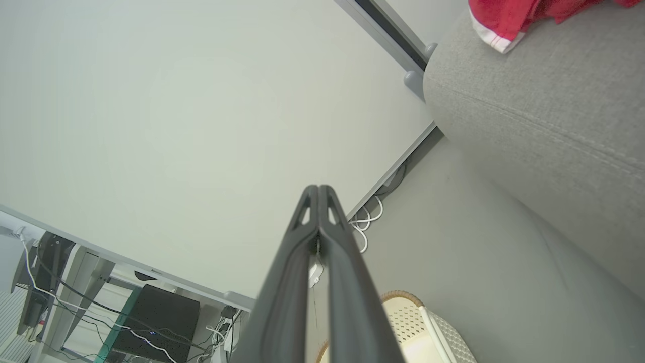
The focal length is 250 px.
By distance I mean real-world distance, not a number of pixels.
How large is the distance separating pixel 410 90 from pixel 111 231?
967 millimetres

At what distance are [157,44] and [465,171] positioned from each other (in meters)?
0.80

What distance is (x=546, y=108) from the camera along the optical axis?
0.19m

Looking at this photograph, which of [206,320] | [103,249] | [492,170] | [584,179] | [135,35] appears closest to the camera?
[584,179]

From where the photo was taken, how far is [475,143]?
1.015ft

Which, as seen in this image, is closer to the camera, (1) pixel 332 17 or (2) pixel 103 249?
(1) pixel 332 17

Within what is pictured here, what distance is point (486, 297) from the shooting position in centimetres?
45.9

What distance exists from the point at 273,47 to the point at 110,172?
1.772 ft

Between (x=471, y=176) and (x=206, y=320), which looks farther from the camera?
(x=206, y=320)

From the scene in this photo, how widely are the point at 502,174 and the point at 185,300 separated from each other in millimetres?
2304

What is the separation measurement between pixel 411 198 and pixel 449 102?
461mm

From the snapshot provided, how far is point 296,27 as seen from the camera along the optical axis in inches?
21.97

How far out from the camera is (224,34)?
54.4 centimetres

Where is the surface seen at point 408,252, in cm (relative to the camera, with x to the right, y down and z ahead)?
(23.4, 19.5, 65.9)

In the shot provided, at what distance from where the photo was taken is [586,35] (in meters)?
0.17

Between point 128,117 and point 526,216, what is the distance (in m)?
0.91

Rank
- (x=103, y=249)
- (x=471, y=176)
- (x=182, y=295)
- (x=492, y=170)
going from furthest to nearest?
(x=182, y=295)
(x=103, y=249)
(x=471, y=176)
(x=492, y=170)

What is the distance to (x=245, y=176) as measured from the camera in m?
0.71

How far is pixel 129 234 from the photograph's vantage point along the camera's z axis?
0.74m

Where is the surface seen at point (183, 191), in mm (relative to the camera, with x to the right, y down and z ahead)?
(-394, 35, 704)

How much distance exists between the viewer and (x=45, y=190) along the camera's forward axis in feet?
2.10

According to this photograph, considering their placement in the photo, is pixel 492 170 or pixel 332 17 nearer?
pixel 492 170

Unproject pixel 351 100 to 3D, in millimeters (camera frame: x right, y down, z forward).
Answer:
(82, -209, 653)
